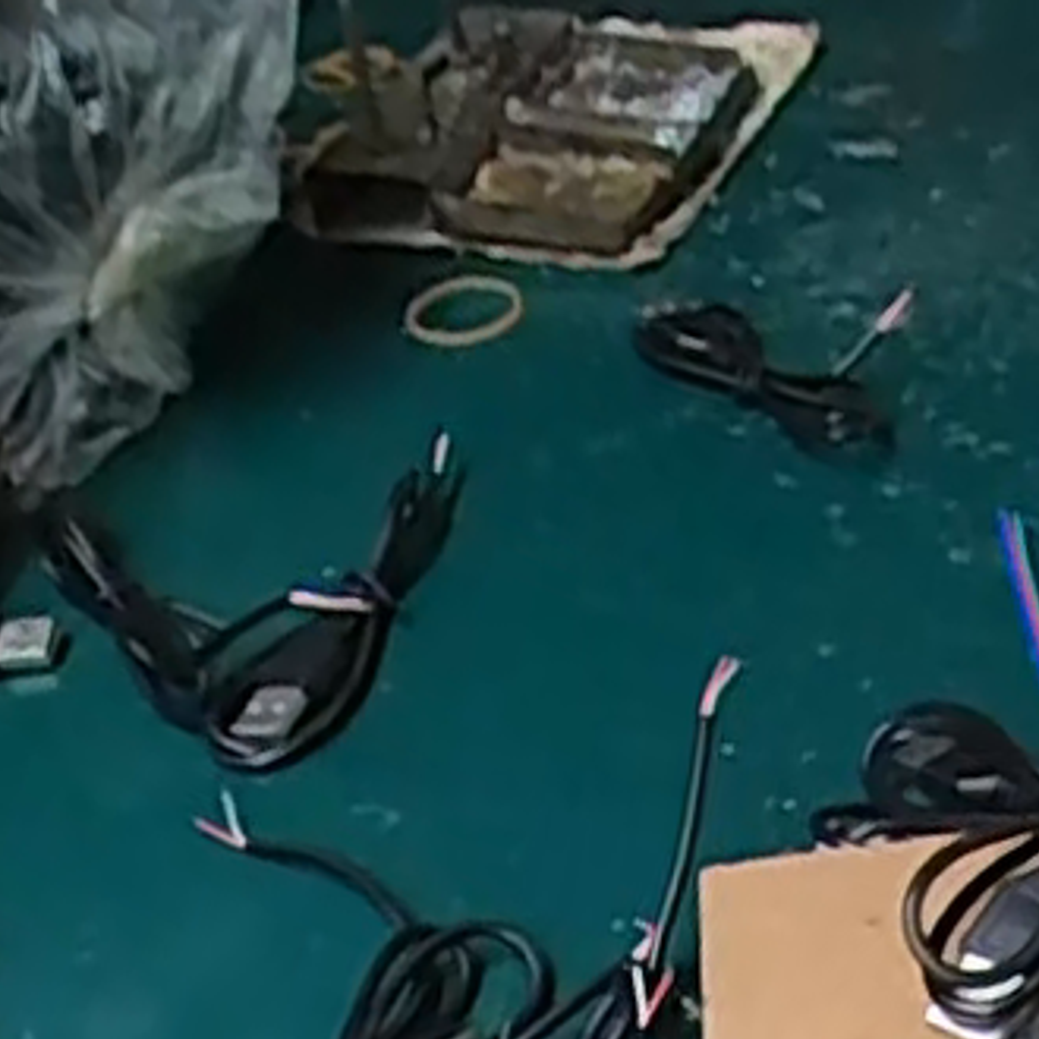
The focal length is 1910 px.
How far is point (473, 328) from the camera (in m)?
0.518
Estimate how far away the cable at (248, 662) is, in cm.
42.0
